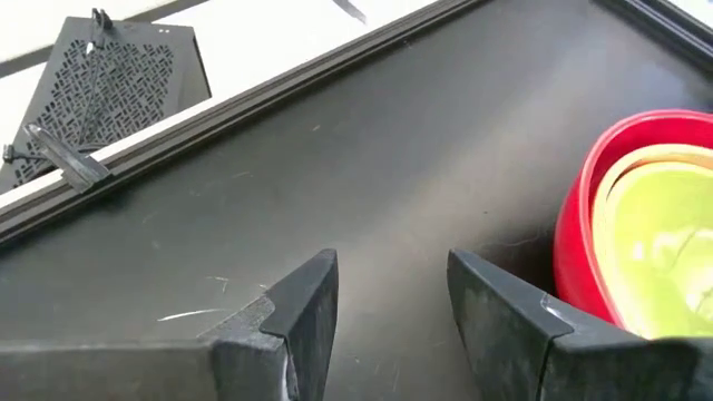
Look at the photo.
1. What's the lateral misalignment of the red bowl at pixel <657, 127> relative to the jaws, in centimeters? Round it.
right: 22 cm
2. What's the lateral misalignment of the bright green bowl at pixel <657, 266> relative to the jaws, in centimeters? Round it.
right: 23 cm
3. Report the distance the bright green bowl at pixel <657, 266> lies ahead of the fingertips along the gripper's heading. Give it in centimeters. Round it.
about 16 cm
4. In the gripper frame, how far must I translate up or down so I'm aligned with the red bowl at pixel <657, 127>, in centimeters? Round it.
up: 2 cm
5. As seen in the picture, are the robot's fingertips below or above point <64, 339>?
above
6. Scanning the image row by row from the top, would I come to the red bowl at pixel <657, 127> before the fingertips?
yes
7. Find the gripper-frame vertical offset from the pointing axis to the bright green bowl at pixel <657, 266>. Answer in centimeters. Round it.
down: 9 cm
